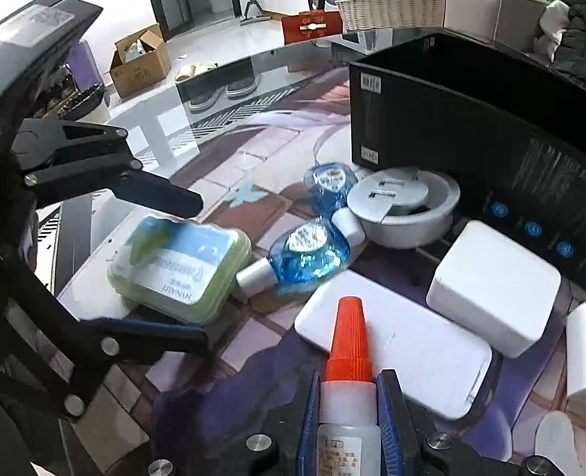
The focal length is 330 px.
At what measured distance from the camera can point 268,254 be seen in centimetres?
15.9

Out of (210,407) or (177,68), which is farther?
(177,68)

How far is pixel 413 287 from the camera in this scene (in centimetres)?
14.8

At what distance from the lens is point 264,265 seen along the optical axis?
0.151m

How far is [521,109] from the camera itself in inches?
7.43

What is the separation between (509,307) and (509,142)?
7.4 cm

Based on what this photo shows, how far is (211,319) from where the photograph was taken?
14.8 centimetres

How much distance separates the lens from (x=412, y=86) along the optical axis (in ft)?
0.460

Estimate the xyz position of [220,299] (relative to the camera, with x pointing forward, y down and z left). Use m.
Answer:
(0.150, 0.028, 0.035)

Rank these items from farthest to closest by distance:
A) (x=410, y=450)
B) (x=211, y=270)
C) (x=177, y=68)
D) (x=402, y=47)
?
(x=177, y=68) → (x=402, y=47) → (x=211, y=270) → (x=410, y=450)

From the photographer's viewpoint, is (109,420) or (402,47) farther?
(402,47)

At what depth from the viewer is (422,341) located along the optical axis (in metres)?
0.124

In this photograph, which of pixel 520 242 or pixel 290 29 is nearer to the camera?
pixel 520 242

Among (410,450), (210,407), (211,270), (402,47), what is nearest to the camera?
(410,450)

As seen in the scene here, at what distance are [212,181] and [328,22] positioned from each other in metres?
1.334

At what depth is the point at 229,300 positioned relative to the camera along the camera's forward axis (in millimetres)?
161

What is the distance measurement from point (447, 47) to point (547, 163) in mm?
147

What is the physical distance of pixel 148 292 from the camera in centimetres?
15.2

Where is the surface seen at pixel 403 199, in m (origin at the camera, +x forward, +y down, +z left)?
(0.150, -0.020, -0.052)

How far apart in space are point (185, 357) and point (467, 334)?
0.131 metres

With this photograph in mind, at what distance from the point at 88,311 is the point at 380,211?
0.596 feet

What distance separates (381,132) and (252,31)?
8.263 ft

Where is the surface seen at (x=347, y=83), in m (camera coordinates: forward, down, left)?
(0.299, -0.156, -0.047)
